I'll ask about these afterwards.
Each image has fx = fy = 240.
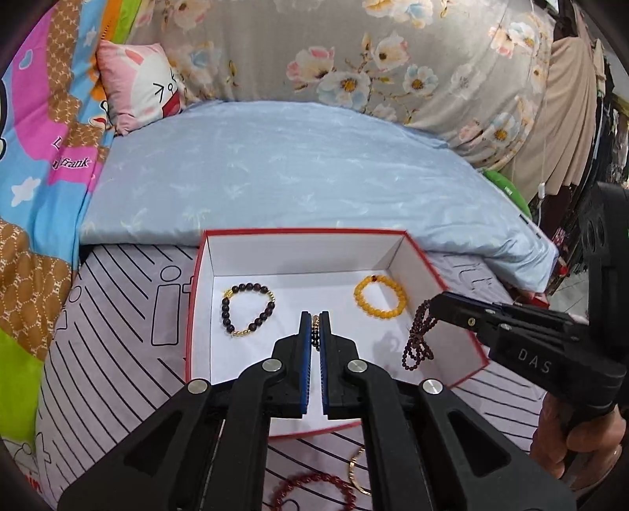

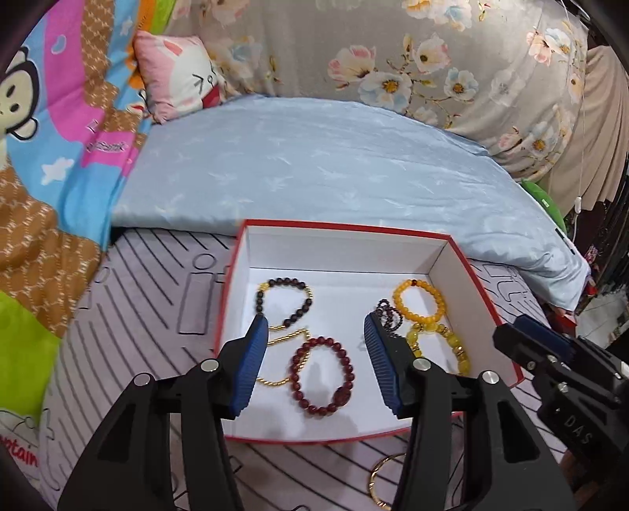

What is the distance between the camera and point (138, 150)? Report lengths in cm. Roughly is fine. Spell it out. thirty-six centimetres
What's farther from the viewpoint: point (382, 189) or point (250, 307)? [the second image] point (382, 189)
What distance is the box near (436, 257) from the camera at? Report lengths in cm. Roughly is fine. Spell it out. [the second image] twenty-seven centimetres
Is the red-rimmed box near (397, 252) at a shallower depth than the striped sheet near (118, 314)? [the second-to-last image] no
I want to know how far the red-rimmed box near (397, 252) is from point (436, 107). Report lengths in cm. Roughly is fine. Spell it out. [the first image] one hundred centimetres
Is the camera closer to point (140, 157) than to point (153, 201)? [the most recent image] no
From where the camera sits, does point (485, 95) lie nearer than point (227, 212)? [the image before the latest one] no
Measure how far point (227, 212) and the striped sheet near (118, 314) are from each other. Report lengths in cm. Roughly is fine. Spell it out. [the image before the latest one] eighteen centimetres
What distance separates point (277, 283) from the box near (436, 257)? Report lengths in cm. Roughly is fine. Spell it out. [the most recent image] nineteen centimetres
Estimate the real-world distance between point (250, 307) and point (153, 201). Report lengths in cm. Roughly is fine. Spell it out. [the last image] twenty centimetres
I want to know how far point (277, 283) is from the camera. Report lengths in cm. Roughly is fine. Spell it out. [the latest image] twenty-four centimetres
